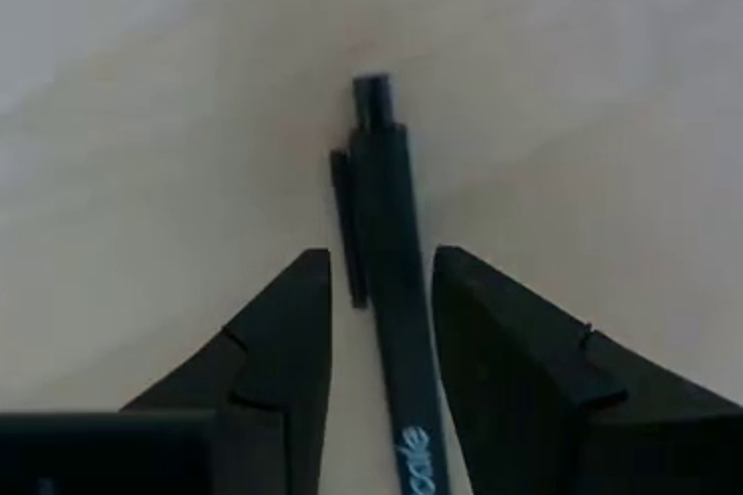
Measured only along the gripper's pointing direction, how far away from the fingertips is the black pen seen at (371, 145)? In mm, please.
11 millimeters
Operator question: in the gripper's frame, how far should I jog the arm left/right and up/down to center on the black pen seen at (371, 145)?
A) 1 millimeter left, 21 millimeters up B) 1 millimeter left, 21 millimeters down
A)
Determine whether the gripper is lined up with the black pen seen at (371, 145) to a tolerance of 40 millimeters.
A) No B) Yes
B)
